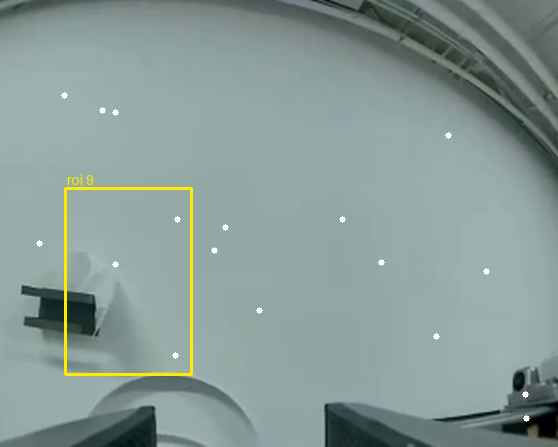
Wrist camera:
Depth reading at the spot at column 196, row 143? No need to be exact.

29 inches.

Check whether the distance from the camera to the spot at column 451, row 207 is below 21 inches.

No.

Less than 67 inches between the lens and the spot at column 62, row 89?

Yes.

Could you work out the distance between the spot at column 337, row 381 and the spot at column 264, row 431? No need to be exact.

9 inches.

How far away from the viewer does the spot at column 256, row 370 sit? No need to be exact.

21 inches.

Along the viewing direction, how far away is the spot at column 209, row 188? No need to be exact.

27 inches.

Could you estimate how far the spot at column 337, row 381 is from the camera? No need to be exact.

23 inches.

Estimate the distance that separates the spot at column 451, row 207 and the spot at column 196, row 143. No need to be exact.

39 inches.

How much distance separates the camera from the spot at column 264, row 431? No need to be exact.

19 inches.

